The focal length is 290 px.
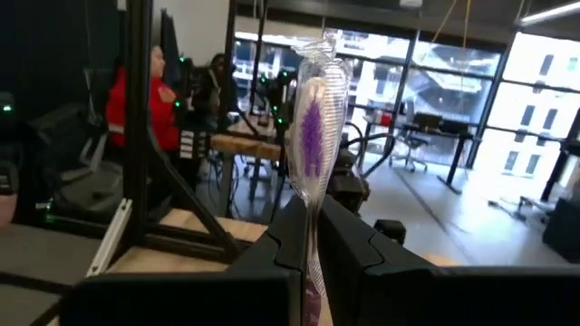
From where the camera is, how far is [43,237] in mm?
593

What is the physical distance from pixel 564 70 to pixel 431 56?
67.57 inches

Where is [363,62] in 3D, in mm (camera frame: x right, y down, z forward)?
(1049, -1354, 4106)

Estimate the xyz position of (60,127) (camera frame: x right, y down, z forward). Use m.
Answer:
(-0.508, -0.073, 0.652)

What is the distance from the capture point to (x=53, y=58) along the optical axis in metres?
2.484

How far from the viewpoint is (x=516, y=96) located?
4039 millimetres

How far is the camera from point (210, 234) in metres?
0.659

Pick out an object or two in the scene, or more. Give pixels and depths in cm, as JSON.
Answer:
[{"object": "plastic-wrapped toothbrush", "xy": [314, 136], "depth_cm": 9.5}]

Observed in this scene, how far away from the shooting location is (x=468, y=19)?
383.4 cm

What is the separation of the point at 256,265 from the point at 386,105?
448.3cm

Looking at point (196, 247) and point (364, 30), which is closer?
point (196, 247)

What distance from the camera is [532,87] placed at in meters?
3.980

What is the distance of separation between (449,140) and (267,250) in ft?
15.170

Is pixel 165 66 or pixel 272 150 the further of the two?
pixel 165 66

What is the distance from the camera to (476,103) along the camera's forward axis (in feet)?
13.556

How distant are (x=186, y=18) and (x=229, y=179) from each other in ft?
8.557

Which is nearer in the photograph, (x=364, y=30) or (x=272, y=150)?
(x=272, y=150)

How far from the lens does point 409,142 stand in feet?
13.561
